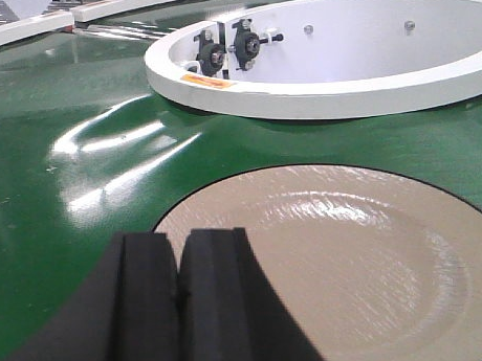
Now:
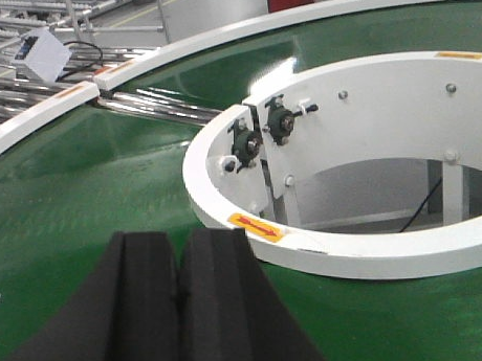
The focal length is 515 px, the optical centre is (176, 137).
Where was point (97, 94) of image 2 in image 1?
[72, 24]
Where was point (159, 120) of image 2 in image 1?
[130, 41]
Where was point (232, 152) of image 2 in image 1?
[196, 59]
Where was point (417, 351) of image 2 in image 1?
[342, 158]
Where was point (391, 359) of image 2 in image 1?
hidden
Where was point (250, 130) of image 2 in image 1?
[216, 43]
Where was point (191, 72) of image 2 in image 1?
[166, 13]
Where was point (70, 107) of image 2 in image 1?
[43, 30]
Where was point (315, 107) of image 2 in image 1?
[281, 37]
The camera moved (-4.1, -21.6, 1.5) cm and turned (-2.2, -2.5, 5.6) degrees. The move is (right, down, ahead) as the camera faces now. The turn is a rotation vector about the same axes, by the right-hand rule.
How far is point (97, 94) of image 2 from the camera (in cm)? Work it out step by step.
Same point in image 1: (72, 24)
Lens distortion: small
With the camera's turn undone = (72, 24) rotated by (2.2, 2.5, -5.6) degrees = (83, 14)
Shift in y = 14 - 94 = -80 px
Pixels from centre = 14 - 137 = -123 px
Depth = (focal length * move down - pixels from centre * move ahead) / shift = (515 * (-21.6) - (-123) * 1.5) / (-80) = (-11124 - (-184.5)) / (-80) = -10939.5 / (-80) = 136.7 cm
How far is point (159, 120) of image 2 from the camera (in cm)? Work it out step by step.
Same point in image 1: (130, 41)
Lens distortion: small
With the camera's turn undone = (130, 41) rotated by (2.2, 2.5, -5.6) degrees = (142, 25)
Shift in y = 25 - 120 = -95 px
Pixels from centre = 25 - 137 = -112 px
Depth = (focal length * move down - pixels from centre * move ahead) / shift = (515 * (-21.6) - (-112) * 1.5) / (-95) = (-11124 - (-168)) / (-95) = -10956 / (-95) = 115.3 cm
